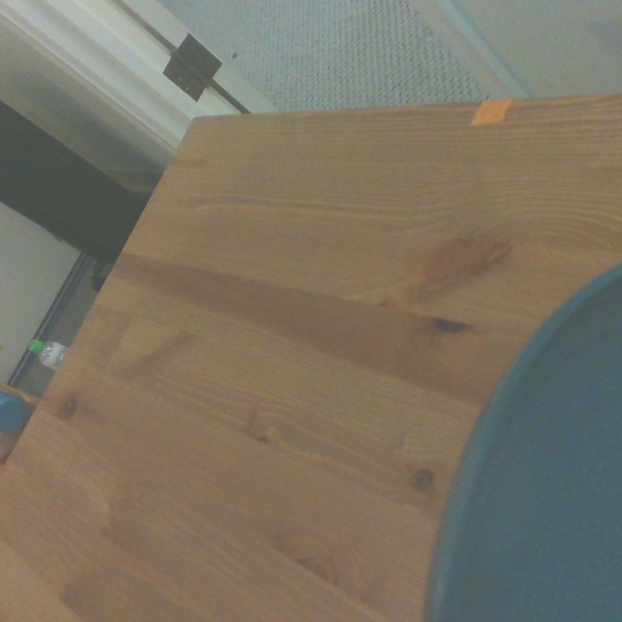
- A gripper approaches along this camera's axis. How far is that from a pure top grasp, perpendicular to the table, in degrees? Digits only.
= 52
